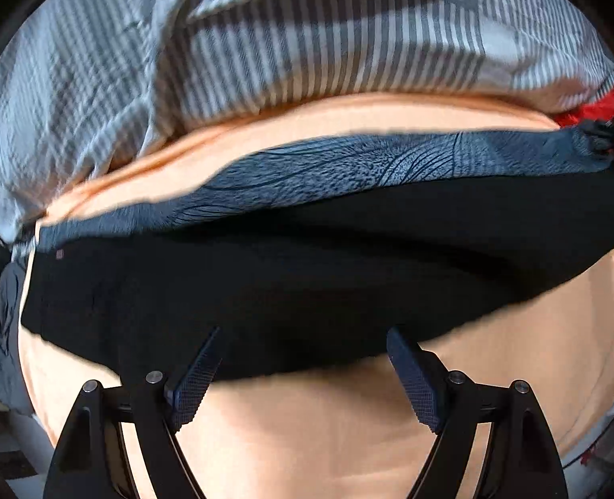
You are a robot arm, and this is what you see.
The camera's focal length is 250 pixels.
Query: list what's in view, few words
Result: gripper fingers, black cloth with blue patterned strip, peach fabric, striped fabric, bit of red fabric
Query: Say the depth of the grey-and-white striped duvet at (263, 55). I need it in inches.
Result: 7 inches.
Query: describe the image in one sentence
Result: A two-fingered black gripper is over a peach cloth surface with a black piece of fabric edged in patterned blue lying on it, and grey-and-white striped fabric bunched up behind.
